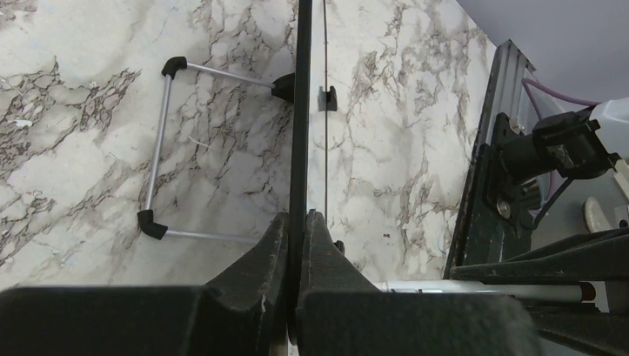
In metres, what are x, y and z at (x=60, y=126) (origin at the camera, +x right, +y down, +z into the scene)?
(-0.181, -0.037, 0.266)

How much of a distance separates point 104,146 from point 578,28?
0.802m

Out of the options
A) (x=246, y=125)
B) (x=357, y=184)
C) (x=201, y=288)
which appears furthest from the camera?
(x=357, y=184)

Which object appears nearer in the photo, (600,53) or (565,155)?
(565,155)

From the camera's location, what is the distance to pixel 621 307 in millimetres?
153

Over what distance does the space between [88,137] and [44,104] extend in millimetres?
35

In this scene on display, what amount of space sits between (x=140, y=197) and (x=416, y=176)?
316 mm

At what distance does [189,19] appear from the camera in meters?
0.352

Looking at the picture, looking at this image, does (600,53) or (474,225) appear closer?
(474,225)

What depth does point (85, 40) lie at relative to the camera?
0.293 meters

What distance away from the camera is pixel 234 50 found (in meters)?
0.370

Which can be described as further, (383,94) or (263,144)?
(383,94)

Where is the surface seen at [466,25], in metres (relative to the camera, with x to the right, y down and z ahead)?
(0.280, -0.280, 0.680)

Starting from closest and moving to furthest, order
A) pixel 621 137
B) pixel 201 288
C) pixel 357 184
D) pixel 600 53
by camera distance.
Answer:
pixel 201 288 → pixel 357 184 → pixel 621 137 → pixel 600 53

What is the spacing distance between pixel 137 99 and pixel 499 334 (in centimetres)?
32.2

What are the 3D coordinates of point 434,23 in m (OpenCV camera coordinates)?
(0.200, -0.257, 0.616)

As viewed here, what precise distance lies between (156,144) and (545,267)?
27.2 centimetres

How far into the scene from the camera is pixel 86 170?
267 millimetres

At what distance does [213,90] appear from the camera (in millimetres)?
344

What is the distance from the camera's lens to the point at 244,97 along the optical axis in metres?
0.359

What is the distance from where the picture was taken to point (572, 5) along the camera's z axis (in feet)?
2.153

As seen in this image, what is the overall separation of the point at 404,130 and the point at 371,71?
0.288 ft

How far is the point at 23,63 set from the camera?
0.870ft
